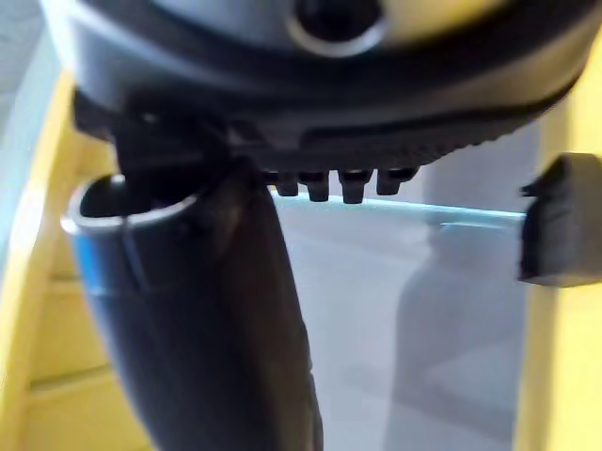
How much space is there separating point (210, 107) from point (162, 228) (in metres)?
0.02

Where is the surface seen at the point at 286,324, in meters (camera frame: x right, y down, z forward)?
(-0.005, 0.023, 0.070)

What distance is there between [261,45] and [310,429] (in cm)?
10.1

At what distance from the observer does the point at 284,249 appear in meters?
0.07

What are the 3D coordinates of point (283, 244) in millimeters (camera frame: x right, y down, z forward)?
(-6, 3, 66)

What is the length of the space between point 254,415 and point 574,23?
3.78 inches

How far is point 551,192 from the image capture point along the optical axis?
0.277 ft

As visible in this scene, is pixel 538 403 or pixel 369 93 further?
pixel 538 403

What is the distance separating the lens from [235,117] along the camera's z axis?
0.164 feet

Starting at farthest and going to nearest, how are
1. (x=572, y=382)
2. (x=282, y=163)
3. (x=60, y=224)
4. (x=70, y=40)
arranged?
(x=60, y=224) > (x=572, y=382) > (x=282, y=163) > (x=70, y=40)

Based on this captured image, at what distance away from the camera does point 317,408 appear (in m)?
0.09

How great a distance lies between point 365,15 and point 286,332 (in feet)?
0.22

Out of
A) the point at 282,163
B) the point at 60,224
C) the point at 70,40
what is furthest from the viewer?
the point at 60,224

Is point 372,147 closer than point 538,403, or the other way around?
point 372,147

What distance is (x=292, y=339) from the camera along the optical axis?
7.3cm

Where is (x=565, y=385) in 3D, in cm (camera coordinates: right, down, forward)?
(10.7, 6.4, 11.6)

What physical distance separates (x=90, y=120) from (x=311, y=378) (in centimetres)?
8.2

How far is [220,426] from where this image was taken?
0.216ft

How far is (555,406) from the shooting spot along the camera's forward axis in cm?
11.9

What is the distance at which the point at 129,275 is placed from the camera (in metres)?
0.04

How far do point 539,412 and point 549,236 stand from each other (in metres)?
0.10

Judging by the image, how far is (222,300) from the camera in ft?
0.17

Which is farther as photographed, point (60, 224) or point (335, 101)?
point (60, 224)
